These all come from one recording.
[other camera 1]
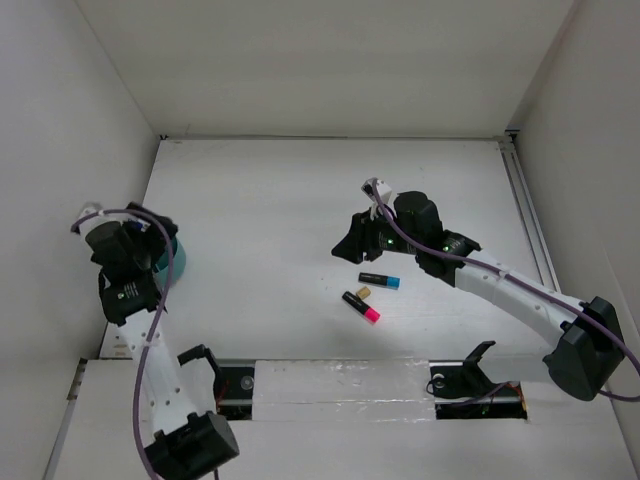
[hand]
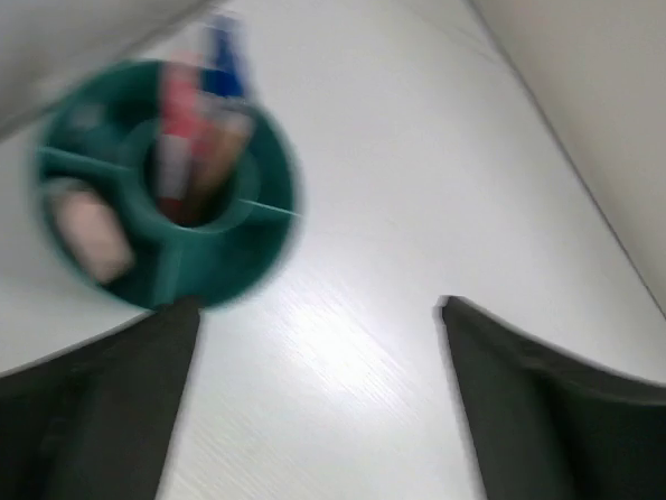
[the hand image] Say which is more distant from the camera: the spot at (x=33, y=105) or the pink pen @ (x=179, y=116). The spot at (x=33, y=105)
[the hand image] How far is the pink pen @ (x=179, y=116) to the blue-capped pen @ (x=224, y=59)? 0.040 metres
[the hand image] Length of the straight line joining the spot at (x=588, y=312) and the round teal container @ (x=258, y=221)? 0.520 metres
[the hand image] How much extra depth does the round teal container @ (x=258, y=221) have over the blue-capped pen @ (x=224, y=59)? 0.053 metres
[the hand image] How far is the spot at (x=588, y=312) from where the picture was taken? 0.599 metres
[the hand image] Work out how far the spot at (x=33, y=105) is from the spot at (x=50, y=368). 0.325 metres
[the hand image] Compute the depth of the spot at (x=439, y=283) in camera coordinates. 0.464 metres
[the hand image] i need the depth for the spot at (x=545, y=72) 0.568 metres
